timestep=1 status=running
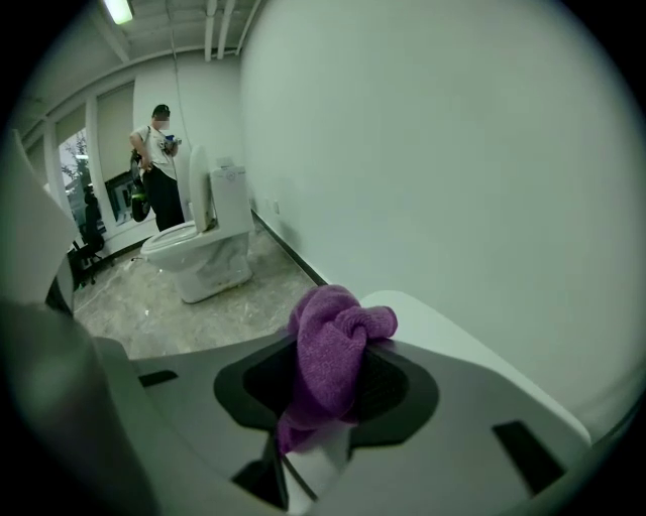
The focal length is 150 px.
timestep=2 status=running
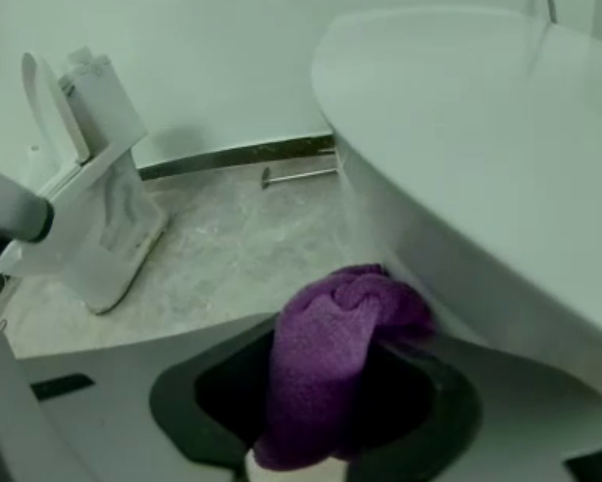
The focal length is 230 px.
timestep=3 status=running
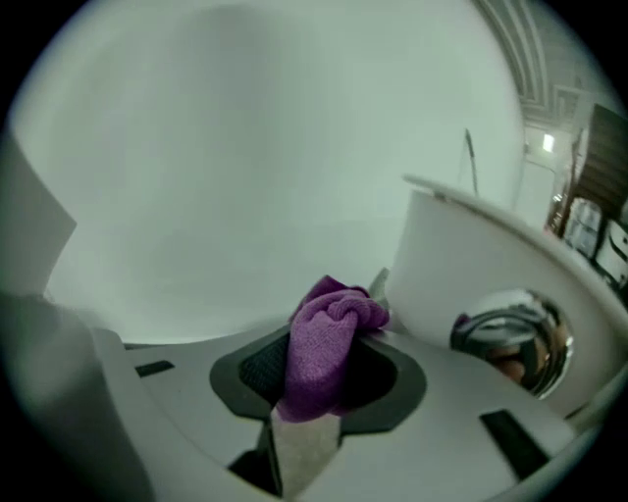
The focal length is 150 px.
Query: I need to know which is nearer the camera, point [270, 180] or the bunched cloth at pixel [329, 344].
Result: The bunched cloth at pixel [329, 344]
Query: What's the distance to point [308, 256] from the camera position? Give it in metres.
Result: 0.356 m
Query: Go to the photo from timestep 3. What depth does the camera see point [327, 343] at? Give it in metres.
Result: 0.078 m
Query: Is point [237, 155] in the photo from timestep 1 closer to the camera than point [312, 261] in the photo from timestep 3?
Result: Nope
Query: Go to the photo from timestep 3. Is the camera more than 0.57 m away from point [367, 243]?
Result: Nope
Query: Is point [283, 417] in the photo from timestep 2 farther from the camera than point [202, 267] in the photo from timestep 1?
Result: Nope
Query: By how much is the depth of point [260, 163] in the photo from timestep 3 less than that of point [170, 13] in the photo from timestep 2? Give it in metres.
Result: 0.351 m
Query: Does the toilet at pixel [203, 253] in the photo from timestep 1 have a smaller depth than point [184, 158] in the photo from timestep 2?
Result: Yep
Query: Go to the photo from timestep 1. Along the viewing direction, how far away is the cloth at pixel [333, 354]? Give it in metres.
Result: 0.076 m
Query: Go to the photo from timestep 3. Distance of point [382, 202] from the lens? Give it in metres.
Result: 0.356 m
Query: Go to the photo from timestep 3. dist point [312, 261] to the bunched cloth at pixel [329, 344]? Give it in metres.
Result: 0.290 m
